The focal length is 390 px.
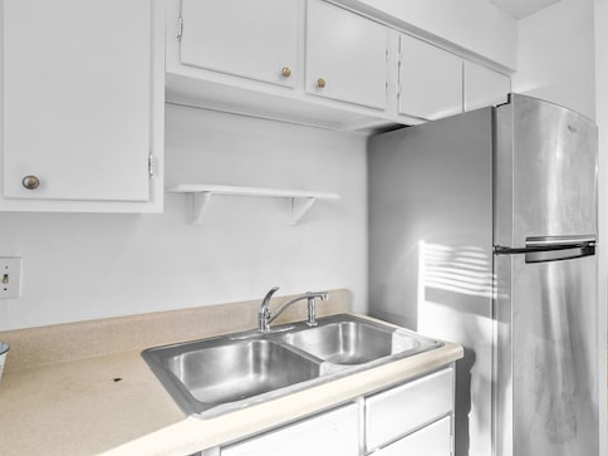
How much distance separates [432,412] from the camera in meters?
1.37

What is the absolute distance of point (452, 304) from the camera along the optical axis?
1.56m

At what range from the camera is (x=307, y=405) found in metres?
1.03

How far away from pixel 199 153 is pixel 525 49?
188 cm

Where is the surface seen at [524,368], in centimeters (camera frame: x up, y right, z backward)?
(-52, 81, -141)

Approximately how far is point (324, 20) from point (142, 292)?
120 centimetres

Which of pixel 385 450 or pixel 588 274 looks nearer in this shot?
pixel 385 450

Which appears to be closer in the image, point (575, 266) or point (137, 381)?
point (137, 381)

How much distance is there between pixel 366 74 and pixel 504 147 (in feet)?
1.99

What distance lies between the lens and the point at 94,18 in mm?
1084

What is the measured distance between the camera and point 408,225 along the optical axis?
69.6 inches

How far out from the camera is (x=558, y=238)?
1527 mm

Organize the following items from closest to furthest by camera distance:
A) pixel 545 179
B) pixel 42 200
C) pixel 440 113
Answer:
pixel 42 200, pixel 545 179, pixel 440 113

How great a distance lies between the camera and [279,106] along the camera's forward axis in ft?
5.09

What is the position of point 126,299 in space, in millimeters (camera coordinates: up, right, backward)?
(-251, -623, -1455)

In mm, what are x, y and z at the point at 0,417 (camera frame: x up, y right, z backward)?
(-438, -698, -983)

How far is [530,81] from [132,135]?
204 cm

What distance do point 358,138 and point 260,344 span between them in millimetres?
1121

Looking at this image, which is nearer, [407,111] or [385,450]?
[385,450]

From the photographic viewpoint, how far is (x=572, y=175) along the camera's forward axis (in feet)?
5.17

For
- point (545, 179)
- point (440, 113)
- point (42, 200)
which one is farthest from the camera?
point (440, 113)

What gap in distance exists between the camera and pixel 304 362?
1.35 m

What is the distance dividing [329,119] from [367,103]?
9.6 inches
